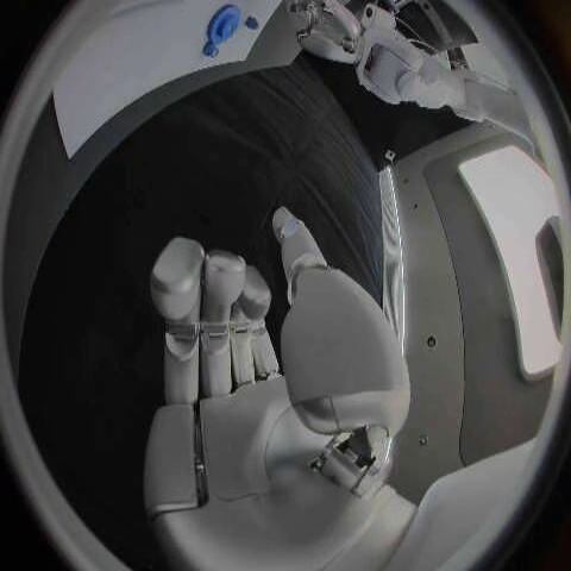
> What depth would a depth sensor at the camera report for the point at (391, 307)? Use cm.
~152.8 cm
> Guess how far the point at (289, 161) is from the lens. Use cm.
~90.8 cm
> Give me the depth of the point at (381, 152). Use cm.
~228.1 cm
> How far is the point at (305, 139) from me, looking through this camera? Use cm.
~105.4 cm
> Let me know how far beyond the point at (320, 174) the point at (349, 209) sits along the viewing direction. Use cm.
~21.5 cm
